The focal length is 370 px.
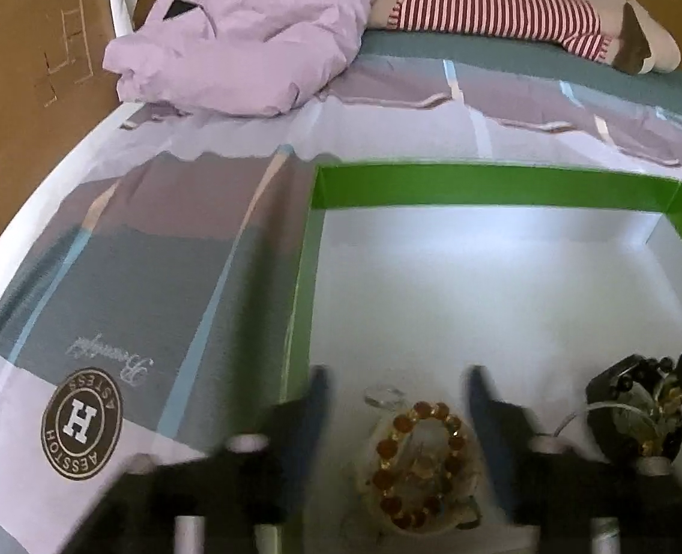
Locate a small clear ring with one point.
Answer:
(385, 396)

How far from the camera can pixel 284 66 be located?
40.0cm

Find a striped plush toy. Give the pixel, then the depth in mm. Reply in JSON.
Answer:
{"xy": [493, 14], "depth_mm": 655}

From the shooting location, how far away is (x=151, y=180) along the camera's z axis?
13.91 inches

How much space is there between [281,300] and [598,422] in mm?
204

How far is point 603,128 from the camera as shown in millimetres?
375

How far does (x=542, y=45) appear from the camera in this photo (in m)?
0.667

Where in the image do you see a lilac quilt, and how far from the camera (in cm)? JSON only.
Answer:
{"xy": [253, 38], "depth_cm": 43.8}

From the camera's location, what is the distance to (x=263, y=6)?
16.25 inches

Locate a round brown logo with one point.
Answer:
(81, 431)

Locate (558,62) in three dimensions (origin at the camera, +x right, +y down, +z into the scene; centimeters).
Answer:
(43.7, -46.1, 57.9)

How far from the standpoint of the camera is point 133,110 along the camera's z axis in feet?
1.718

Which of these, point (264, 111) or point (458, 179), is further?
point (264, 111)

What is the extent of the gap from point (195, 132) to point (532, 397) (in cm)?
46.3

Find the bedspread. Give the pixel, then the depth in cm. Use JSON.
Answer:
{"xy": [156, 272], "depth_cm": 27.3}

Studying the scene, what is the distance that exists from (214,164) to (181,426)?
0.271 metres

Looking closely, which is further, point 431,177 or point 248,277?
point 248,277

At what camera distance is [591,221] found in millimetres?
227

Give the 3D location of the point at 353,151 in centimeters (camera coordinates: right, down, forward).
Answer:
(1.1, -12.5, 35.4)

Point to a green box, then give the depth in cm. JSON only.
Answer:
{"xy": [487, 188], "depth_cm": 21.6}

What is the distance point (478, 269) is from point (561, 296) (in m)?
0.062

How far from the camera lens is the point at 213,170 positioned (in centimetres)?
35.7

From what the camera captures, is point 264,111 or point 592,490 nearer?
point 592,490
